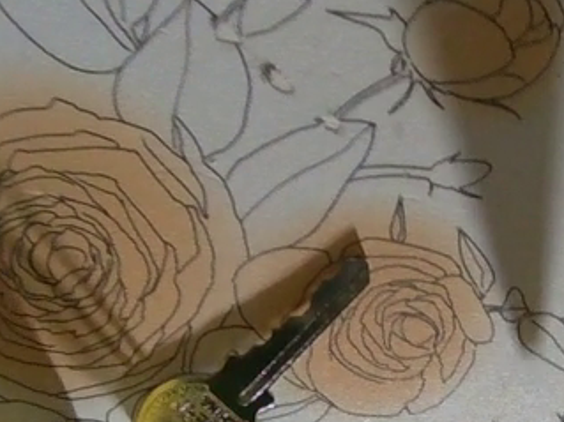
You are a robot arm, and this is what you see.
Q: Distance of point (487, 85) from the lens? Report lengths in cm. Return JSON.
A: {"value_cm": 8.2}
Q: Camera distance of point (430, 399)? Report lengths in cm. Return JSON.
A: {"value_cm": 9.4}
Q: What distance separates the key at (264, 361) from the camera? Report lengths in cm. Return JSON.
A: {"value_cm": 8.7}
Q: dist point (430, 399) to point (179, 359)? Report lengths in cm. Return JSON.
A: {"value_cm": 3.5}
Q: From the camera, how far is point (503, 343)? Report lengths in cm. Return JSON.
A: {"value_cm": 9.2}
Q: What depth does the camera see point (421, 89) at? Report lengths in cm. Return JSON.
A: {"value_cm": 8.2}
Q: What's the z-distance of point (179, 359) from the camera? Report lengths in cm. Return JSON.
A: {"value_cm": 9.1}
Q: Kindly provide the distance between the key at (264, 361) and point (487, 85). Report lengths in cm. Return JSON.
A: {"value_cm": 4.4}
